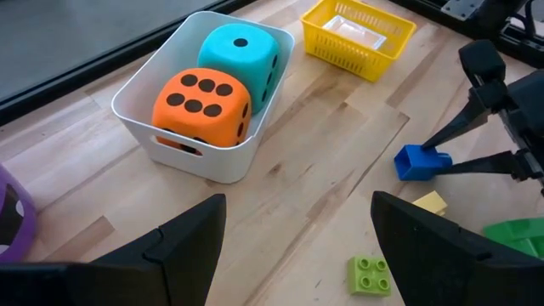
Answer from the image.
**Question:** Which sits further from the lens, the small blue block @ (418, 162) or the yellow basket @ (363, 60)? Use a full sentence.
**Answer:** Ranking the yellow basket @ (363, 60) and the small blue block @ (418, 162) by depth, the farther comes out as the yellow basket.

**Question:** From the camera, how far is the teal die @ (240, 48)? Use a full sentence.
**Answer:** The depth of the teal die @ (240, 48) is 0.309 m.

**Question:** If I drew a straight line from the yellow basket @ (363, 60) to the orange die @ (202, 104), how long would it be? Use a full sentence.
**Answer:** A string stretched from the yellow basket @ (363, 60) to the orange die @ (202, 104) would measure 0.258 m.

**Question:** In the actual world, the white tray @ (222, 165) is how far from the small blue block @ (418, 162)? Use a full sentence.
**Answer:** Going straight from the white tray @ (222, 165) to the small blue block @ (418, 162) covers 0.217 m.

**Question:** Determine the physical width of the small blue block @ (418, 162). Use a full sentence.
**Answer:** The width across the small blue block @ (418, 162) works out to 0.037 m.

